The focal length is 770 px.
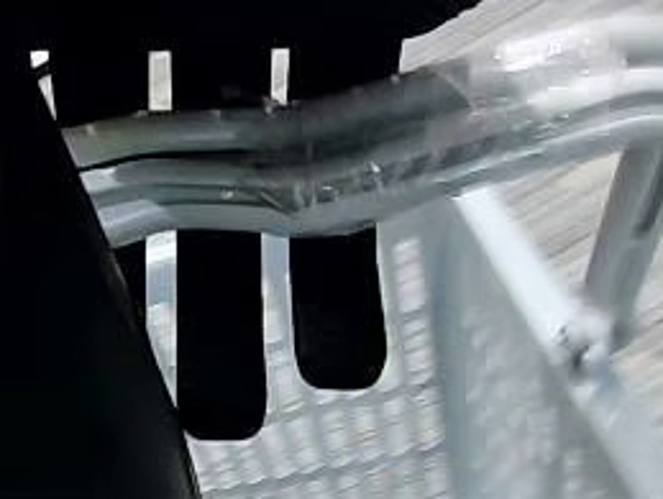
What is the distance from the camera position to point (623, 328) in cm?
24.2

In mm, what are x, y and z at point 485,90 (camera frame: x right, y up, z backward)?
(18, 20, -106)

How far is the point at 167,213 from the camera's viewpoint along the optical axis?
0.093m

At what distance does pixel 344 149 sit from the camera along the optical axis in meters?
0.098

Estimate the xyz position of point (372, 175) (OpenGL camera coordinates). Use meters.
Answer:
(0.005, 0.009, -0.100)

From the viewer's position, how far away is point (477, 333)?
34.2 cm

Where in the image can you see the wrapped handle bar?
(415, 121)

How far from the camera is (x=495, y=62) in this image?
0.374 ft

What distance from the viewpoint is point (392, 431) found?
0.409 m

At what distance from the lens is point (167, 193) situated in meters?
0.093

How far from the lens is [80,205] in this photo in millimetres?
58
